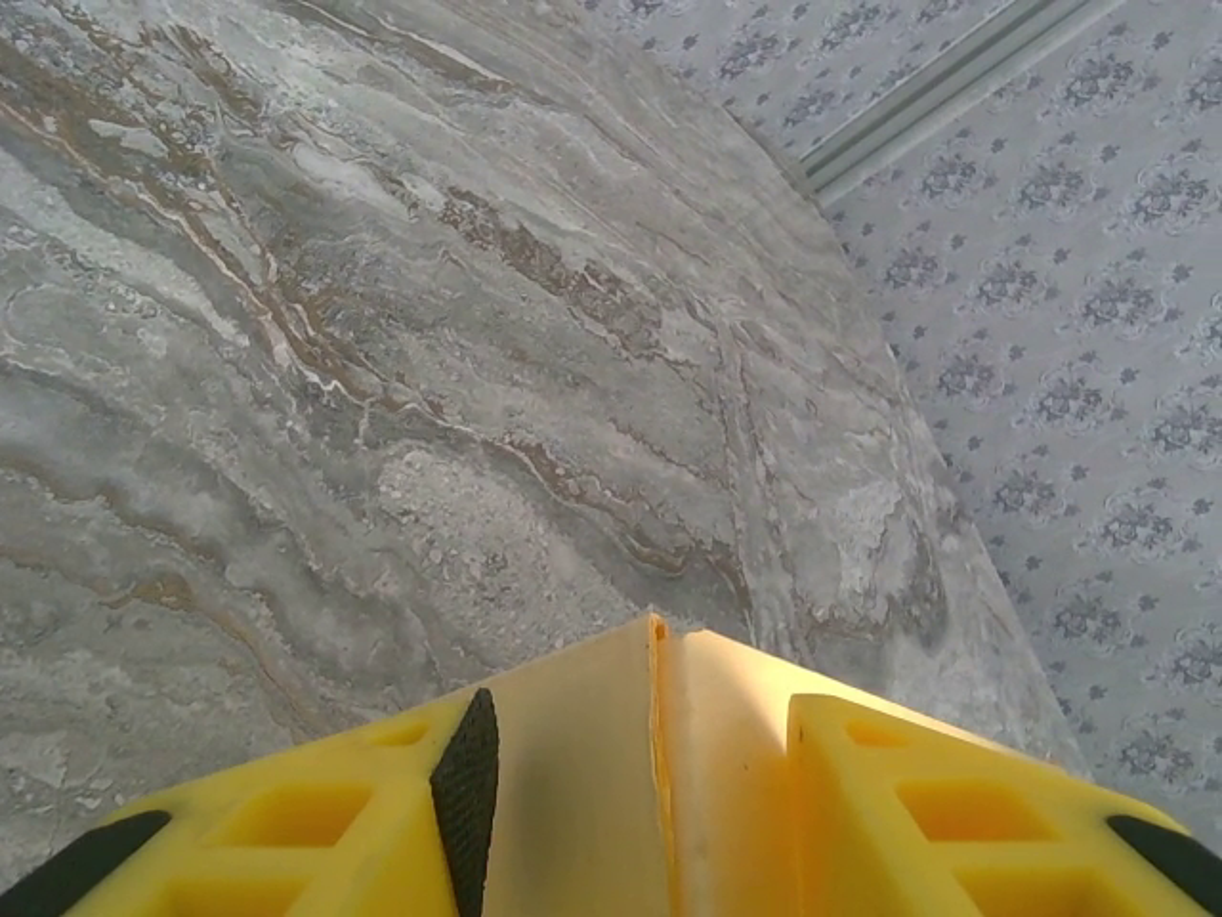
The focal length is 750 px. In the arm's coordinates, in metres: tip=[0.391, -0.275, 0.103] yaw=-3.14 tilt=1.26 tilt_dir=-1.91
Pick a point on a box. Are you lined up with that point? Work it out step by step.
Box: pixel (659, 747)
Where the gripper would land if lowered straight down: (630, 741)
Error right in the picture ≈ -0.005 m (measured parallel to the ground, though from here the point appears right of the landing spot)
Error up in the picture ≈ -0.004 m
Picture right, in the arm's axes = (cos(yaw), sin(yaw)) = (cos(-3.14), sin(-3.14)) = (-1.000, -0.002)
Picture up, in the arm's axes = (-sin(yaw), cos(yaw)) = (0.002, -1.000)
Move = error right × picture right + error up × picture up = -0.005 × (-1.000, -0.002) + (-0.004) × (0.002, -1.000) = (0.005, 0.004) m
Target = tip + move = (0.391, -0.275) + (0.005, 0.004) = (0.396, -0.271) m
Distance to move = √(0.005² + 0.004²) = 0.006 m
Lined up (within 0.02 m)? 0.006 < 0.02, so yes
